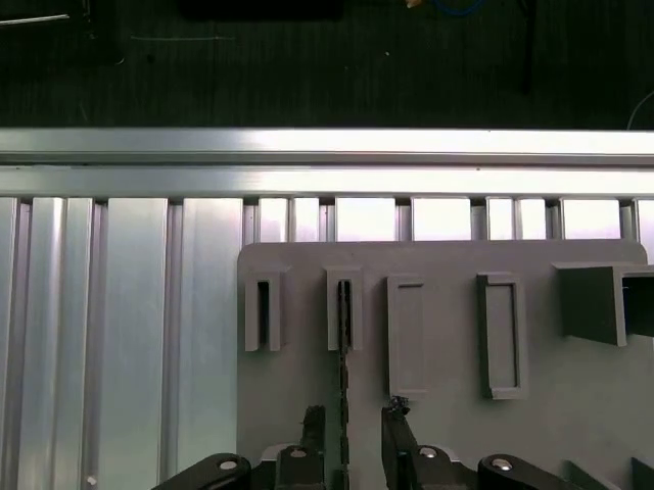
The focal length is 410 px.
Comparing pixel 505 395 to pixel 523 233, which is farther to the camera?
pixel 523 233

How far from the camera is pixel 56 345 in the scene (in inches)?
8.08

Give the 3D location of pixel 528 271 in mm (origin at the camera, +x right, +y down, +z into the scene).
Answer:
(102, 10, 203)

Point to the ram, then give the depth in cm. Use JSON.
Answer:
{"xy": [343, 316], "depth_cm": 17.8}

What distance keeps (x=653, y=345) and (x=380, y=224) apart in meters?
0.151

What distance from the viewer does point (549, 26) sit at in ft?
3.499

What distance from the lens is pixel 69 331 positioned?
206 millimetres

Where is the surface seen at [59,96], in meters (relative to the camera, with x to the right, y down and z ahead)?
(-0.690, -0.401, 1.040)

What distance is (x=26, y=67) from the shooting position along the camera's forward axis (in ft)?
3.428

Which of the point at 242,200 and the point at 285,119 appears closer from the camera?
the point at 242,200

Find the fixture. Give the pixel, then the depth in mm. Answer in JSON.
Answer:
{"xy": [450, 439], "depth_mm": 197}

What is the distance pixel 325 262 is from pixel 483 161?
0.330ft

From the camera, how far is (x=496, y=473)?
0.339ft

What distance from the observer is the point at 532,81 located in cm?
105.1

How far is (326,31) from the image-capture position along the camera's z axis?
1048 millimetres

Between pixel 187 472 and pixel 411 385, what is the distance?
11.3cm

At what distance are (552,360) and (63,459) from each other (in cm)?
25.0

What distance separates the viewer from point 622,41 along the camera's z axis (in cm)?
107.2

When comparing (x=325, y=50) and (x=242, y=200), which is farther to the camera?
(x=325, y=50)
